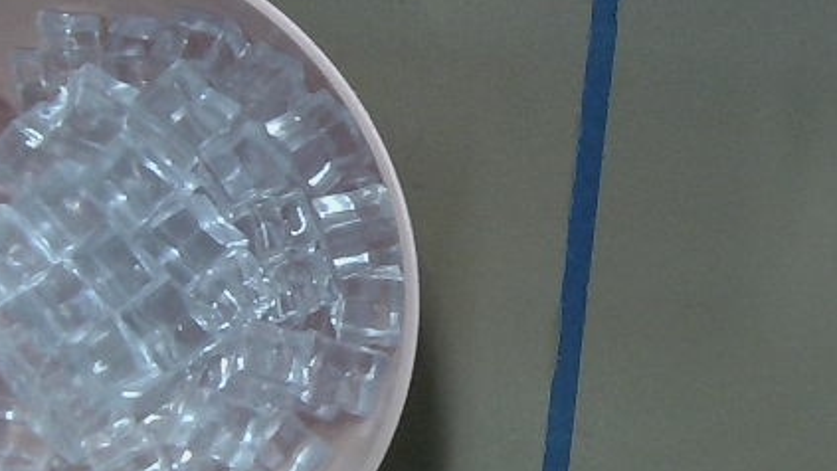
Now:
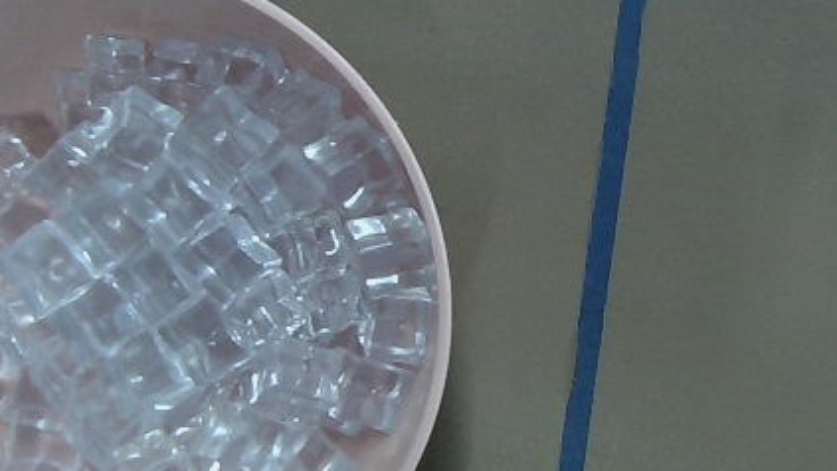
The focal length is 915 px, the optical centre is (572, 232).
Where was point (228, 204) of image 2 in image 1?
[190, 184]
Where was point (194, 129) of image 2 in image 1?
[150, 107]
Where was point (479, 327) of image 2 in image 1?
[459, 306]
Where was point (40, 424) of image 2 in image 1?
[9, 415]
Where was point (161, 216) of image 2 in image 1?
[121, 198]
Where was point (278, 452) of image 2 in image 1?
[249, 438]
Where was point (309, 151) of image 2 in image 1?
[272, 127]
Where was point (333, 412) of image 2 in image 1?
[305, 396]
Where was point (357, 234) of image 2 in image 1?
[324, 212]
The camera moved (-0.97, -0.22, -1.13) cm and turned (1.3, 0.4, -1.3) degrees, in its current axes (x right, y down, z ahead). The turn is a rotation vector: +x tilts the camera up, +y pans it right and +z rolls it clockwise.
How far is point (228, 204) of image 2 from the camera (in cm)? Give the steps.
Same point in image 1: (190, 184)
Lens distortion: small
Without the rotation = (190, 184) rotated by (-1.3, -0.4, 1.3) degrees = (184, 196)
Parallax in x = 184 - 228 = -44 px
Pixels from centre = 184 - 572 = -388 px
Depth = (focal length * move right - pixels from centre * move ahead) / parallax = (915 * (-0.97) - (-388) * (-1.13)) / (-44) = (-887.55 - 438.44) / (-44) = -1325.99 / (-44) = 30.1 cm
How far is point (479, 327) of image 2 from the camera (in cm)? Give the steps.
Same point in image 1: (459, 306)
Lens distortion: small
Without the rotation = (459, 306) rotated by (-1.3, -0.4, 1.3) degrees = (450, 324)
Parallax in x = 450 - 479 = -29 px
Pixels from centre = 450 - 572 = -122 px
Depth = (focal length * move right - pixels from centre * move ahead) / parallax = (915 * (-0.97) - (-122) * (-1.13)) / (-29) = (-887.55 - 137.86) / (-29) = -1025.41 / (-29) = 35.4 cm
